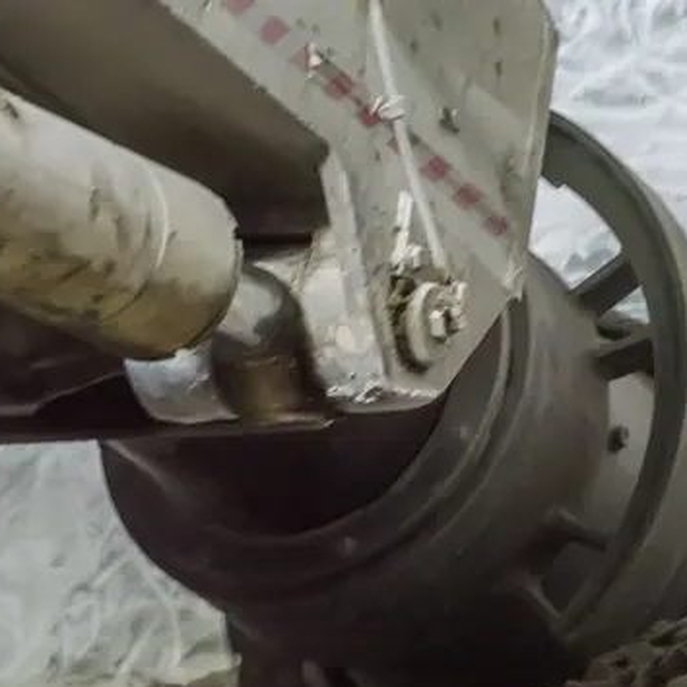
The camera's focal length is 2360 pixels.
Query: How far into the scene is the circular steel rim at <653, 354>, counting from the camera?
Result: I'd say 336 cm.
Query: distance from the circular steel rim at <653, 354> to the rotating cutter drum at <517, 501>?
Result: That's roughly 34 cm.
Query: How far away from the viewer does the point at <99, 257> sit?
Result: Estimated at 222 cm.
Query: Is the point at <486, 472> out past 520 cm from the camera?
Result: no
